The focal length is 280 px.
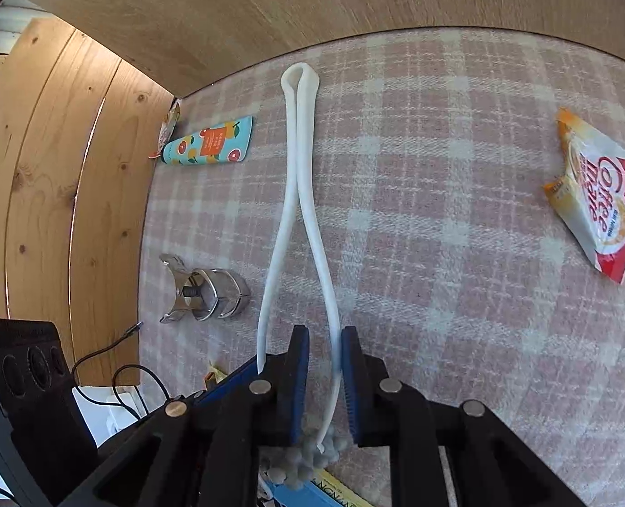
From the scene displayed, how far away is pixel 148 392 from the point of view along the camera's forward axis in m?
0.27

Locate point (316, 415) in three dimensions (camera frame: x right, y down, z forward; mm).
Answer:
(2, 93, 139)

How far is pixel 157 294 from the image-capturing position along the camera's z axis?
24.7cm

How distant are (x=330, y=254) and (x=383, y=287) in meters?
0.03

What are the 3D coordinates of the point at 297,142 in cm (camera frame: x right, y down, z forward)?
(-0.9, -6.5, 15.2)

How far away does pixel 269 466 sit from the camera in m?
0.09

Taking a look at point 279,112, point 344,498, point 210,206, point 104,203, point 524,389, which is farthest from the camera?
point 104,203

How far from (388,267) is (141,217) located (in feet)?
0.92

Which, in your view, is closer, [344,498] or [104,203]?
[344,498]

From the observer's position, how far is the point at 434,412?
65 millimetres

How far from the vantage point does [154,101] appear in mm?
256

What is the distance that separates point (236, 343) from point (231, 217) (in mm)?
87

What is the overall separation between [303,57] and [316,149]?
3.35 inches

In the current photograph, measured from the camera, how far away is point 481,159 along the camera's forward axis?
0.10 meters

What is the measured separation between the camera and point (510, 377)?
0.09 m

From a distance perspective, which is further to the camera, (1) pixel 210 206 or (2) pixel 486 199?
(1) pixel 210 206

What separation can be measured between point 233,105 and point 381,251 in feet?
0.57

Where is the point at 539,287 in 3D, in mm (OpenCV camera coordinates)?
(95, 13, 86)

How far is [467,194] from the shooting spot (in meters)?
0.11

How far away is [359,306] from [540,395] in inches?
4.00

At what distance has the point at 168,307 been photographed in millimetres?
233

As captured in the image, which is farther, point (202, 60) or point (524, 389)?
point (202, 60)

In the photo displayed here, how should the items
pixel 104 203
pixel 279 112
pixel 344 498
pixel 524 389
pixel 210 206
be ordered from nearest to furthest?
pixel 524 389
pixel 344 498
pixel 279 112
pixel 210 206
pixel 104 203
